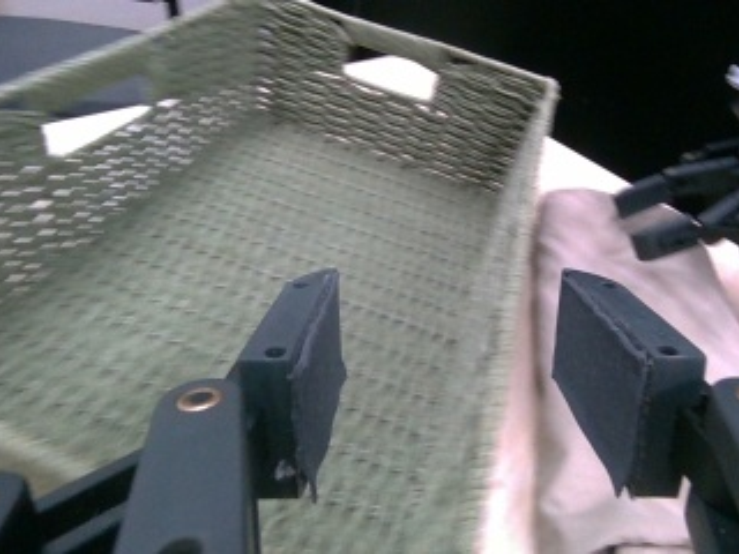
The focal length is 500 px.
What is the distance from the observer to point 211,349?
0.300 meters

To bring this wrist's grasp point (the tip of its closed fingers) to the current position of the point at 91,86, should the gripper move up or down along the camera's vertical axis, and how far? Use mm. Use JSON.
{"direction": "up", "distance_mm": 113}

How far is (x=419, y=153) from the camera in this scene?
46.2cm

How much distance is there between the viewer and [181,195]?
15.57 inches

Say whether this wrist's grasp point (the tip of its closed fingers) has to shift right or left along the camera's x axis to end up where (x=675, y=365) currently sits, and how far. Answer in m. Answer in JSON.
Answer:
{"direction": "right", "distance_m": 0.024}

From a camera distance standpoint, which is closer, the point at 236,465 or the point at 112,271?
the point at 236,465

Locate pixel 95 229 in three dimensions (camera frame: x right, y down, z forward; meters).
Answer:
(-0.181, -0.031, 0.341)

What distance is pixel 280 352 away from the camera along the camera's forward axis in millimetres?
75

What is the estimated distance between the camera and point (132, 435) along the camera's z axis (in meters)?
0.257

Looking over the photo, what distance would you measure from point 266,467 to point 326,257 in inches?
11.80

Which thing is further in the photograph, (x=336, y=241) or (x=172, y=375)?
(x=336, y=241)

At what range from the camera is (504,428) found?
29.2cm

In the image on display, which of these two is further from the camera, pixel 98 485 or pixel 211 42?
pixel 211 42

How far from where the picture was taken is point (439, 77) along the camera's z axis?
0.406 metres

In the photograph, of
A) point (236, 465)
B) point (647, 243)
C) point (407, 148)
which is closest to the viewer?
point (236, 465)

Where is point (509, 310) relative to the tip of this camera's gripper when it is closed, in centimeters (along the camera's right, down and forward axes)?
(3.8, 0.7, 8.4)

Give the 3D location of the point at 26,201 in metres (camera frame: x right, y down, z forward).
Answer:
(-0.185, -0.041, 0.281)

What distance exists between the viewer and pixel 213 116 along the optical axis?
42.1 cm

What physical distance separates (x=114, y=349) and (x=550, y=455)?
0.837 feet

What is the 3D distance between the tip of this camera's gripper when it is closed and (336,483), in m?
0.176

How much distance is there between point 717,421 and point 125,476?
0.075 metres

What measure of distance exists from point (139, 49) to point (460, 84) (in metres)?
0.233

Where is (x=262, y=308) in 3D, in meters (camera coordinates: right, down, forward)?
(-0.069, 0.020, 0.328)

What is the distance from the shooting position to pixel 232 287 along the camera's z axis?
0.336 metres

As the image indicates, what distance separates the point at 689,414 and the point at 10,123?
0.305 m

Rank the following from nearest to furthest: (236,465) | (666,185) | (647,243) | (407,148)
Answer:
1. (236,465)
2. (647,243)
3. (666,185)
4. (407,148)

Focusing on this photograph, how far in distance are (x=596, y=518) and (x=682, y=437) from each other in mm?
218
